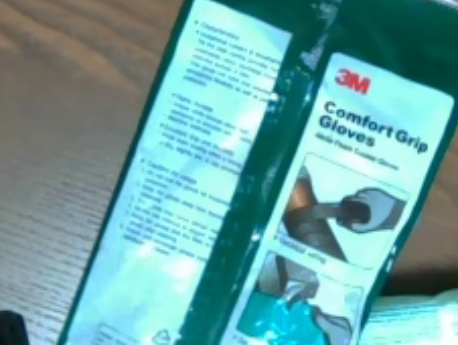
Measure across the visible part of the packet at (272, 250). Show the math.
Real size ≈ 12.9 cm
Edge pixels: (116, 191), (377, 291)
Size in the image = √((377 − 116)² + (291 − 191)²) = 280 px
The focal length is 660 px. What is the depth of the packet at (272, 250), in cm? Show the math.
Distance = focal length × real size / size in the image = 660 × 12.9 / 280 = 30.4 cm
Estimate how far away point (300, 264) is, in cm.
30.1
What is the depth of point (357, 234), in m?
0.299
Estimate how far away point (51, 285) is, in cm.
31.6
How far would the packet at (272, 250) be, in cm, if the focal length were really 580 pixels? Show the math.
Distance = focal length × real size / size in the image = 580 × 12.9 / 280 = 26.7 cm
